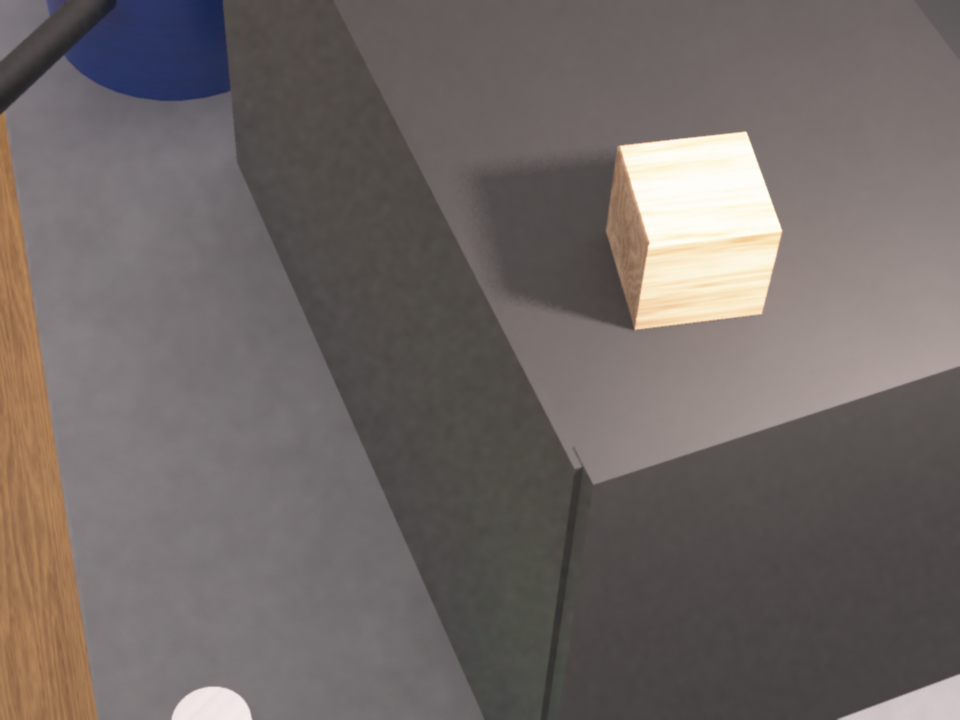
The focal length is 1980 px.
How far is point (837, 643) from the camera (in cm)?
93.5
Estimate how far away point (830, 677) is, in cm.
96.5
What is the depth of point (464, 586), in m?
0.962
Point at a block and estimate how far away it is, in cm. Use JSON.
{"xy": [691, 230], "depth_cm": 73.5}
